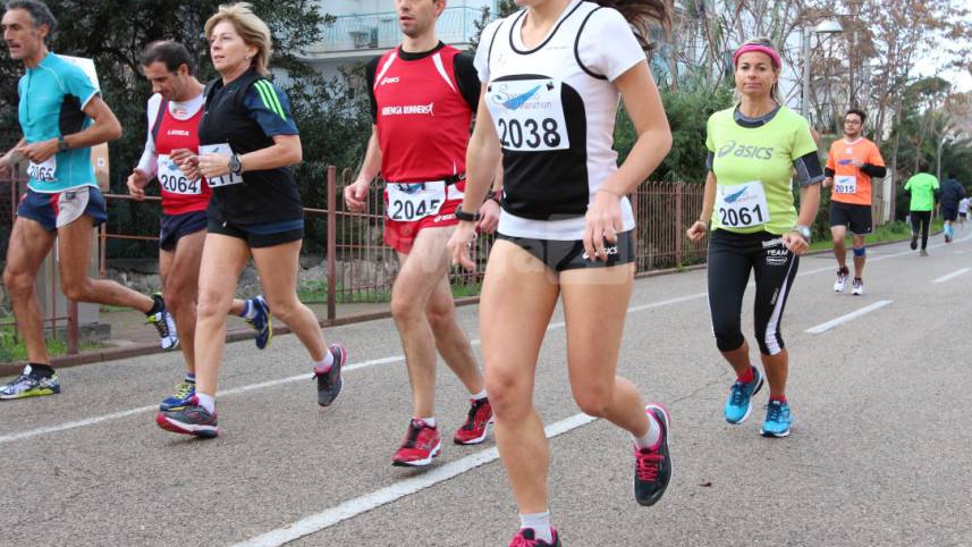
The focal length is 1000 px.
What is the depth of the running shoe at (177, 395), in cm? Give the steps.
Opposite edges: (193, 378), (161, 411)
Real span parallel to the image plane ≈ 21.7 cm
Span in the image = sqrt((193 - 161)^2 + (411 - 378)^2) = 46 px
Distance = focal length * real span / span in the image = 1000 * 21.7 / 46 = 471.7 cm
